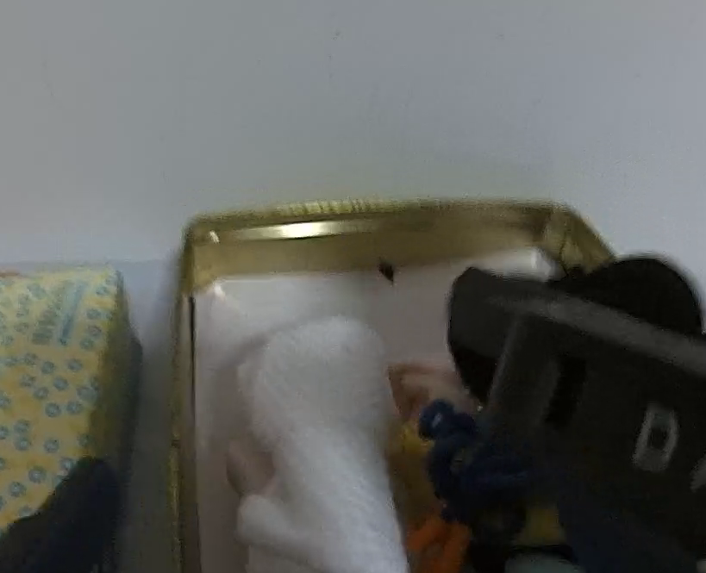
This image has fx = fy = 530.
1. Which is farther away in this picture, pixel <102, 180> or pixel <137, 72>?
pixel <102, 180>
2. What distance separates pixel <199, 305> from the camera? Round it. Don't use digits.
twenty-four centimetres
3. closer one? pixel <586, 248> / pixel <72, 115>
pixel <72, 115>
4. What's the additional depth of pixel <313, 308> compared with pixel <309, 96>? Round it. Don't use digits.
three centimetres
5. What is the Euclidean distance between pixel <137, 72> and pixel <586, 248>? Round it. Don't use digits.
twenty-one centimetres
